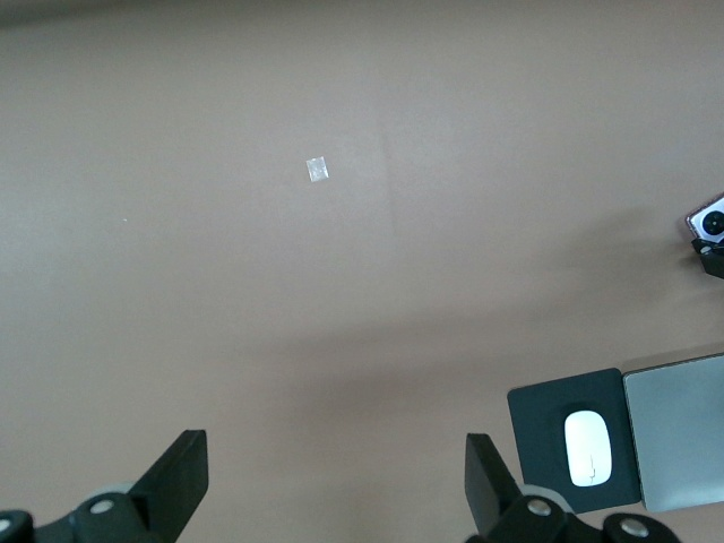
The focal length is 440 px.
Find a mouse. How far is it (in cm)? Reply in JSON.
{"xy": [588, 447], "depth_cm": 61.7}
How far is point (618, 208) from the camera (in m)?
0.592
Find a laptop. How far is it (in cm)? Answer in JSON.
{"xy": [679, 430], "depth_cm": 61.6}
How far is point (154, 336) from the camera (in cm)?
63.0
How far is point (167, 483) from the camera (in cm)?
12.1
